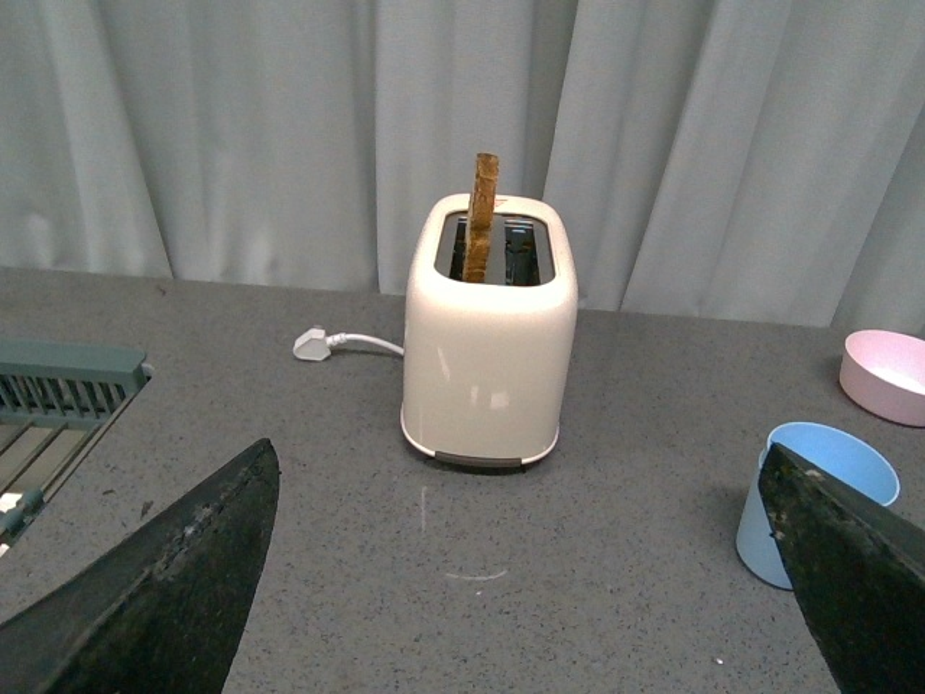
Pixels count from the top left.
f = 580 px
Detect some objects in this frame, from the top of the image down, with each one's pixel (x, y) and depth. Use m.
1. cream toaster: [486, 365], 0.419 m
2. gray green dish rack: [57, 399], 0.602 m
3. light blue cup: [846, 457], 0.400 m

